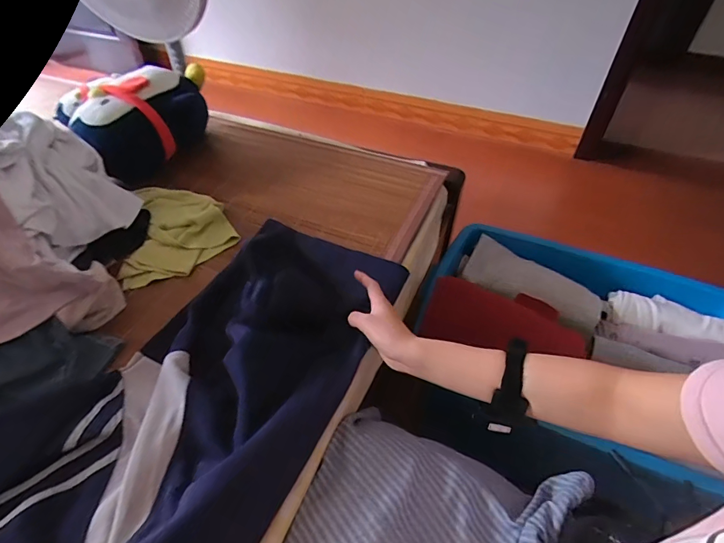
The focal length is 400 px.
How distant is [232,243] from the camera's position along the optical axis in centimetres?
68.7

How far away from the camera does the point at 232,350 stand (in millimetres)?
479

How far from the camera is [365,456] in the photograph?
462mm

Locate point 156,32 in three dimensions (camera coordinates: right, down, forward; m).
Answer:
(-0.474, -0.551, 0.922)

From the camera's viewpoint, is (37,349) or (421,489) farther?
(37,349)

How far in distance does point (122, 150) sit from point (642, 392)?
0.877 meters

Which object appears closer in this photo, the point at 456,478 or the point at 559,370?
the point at 559,370

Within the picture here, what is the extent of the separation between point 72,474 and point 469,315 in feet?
2.023

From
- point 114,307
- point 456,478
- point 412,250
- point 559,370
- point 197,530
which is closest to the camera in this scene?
point 197,530

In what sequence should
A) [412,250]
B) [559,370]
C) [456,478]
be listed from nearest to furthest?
[559,370]
[456,478]
[412,250]

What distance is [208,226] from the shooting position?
710 millimetres

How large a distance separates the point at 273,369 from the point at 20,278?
345 millimetres

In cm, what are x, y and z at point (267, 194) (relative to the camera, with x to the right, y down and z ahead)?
(-18.9, -15.4, 79.9)

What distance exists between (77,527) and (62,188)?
17.67 inches

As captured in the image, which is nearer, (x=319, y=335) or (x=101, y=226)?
(x=319, y=335)

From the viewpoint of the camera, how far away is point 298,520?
0.429 metres

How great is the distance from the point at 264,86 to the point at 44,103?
122.8cm

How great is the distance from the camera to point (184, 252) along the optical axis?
65.7 cm

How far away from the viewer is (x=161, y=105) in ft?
2.476

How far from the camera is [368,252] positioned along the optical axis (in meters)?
0.678

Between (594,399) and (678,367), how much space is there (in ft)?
1.601

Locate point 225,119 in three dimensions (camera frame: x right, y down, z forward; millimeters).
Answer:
(-334, -371, 979)

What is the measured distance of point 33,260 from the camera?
1.637 feet
